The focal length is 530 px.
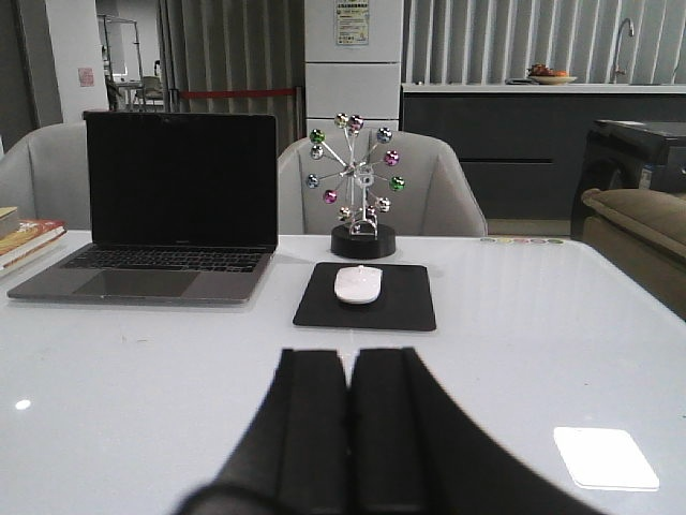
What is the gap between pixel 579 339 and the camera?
57.5 cm

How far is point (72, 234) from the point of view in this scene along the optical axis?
0.910 metres

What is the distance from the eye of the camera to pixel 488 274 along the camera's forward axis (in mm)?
755

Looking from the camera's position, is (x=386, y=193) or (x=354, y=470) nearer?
(x=354, y=470)

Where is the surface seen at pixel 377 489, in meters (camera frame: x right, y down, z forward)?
(0.006, 0.036, 0.079)

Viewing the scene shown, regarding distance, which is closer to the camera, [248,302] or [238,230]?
[248,302]

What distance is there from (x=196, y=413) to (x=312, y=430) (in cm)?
39.8

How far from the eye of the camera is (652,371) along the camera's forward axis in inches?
20.29

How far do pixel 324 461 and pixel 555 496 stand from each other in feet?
0.108

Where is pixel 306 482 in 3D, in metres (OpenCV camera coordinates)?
(-0.005, 0.034, 0.076)

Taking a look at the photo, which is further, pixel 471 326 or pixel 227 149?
pixel 227 149

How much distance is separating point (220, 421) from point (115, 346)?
0.183 m

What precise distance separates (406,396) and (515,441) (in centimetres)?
36.6

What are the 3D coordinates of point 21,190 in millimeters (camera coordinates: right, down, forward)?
(-703, -121, 1179)

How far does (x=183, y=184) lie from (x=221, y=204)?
2.62 inches

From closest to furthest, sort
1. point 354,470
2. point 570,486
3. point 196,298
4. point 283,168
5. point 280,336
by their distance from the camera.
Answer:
point 354,470 < point 570,486 < point 280,336 < point 196,298 < point 283,168

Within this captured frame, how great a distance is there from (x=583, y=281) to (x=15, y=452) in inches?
26.59

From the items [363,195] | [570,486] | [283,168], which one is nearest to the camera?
[570,486]

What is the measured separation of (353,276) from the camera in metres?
0.677

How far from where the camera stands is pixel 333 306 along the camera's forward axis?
2.109 feet

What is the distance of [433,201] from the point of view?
1.038 meters

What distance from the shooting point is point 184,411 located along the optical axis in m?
0.454

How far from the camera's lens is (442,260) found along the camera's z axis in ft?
2.645
